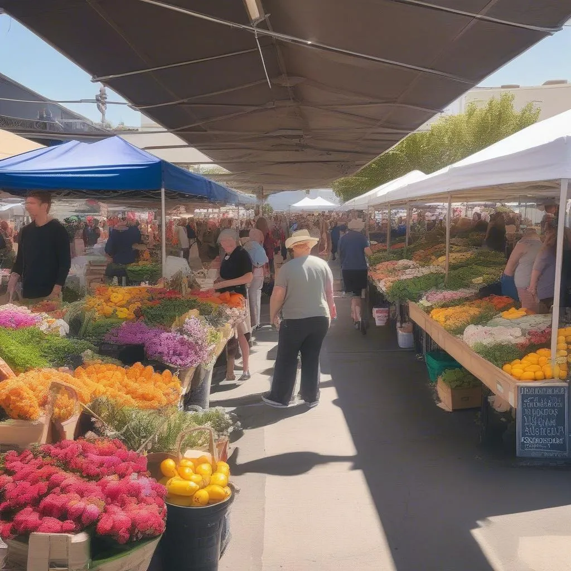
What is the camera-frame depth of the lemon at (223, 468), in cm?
342.6
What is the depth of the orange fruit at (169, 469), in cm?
333.4
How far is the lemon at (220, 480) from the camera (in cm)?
324.8
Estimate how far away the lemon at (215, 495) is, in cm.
317.0
